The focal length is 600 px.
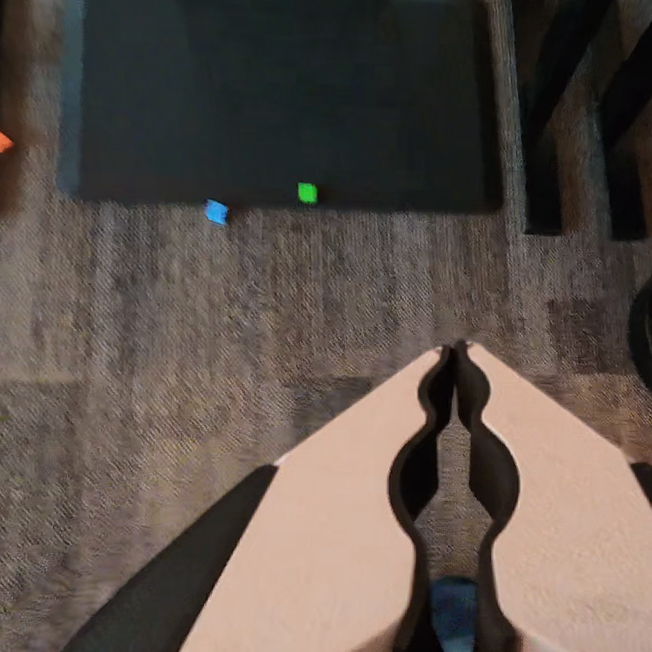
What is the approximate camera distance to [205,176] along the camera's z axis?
123.2 centimetres

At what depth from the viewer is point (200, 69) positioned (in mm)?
1296

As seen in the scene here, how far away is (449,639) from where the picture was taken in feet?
2.19

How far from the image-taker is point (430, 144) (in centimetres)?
125.2

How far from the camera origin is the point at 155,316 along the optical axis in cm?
116.1

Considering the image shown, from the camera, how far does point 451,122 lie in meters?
1.27

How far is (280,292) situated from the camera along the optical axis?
3.843 ft

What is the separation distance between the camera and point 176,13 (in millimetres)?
1334
